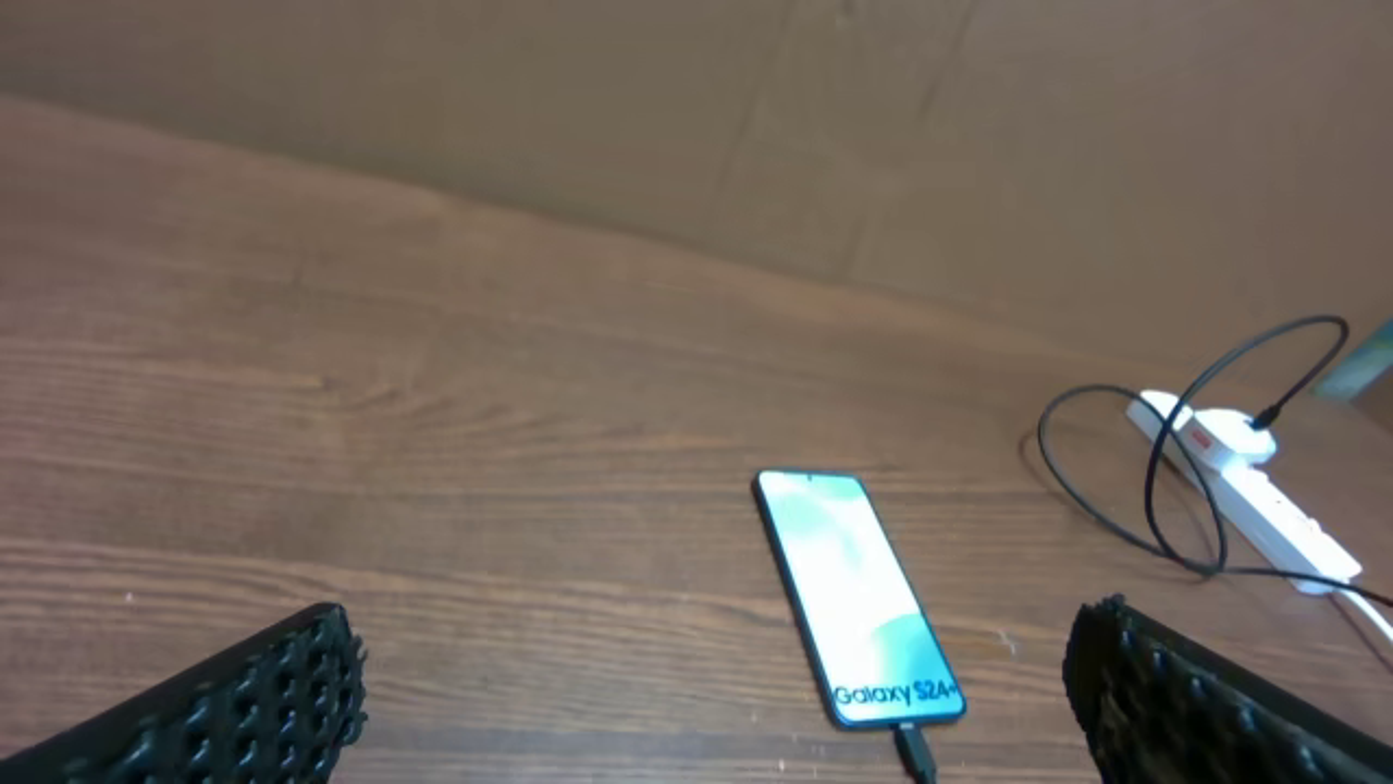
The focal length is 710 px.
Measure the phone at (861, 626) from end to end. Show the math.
True size ≈ 15.5 cm
Edge pixels: (792, 471), (904, 722)
Size in the image = sqrt((904 - 792)^2 + (722 - 471)^2) = 275 px
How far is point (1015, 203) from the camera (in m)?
0.667
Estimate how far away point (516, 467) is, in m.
0.387
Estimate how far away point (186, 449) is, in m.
0.331
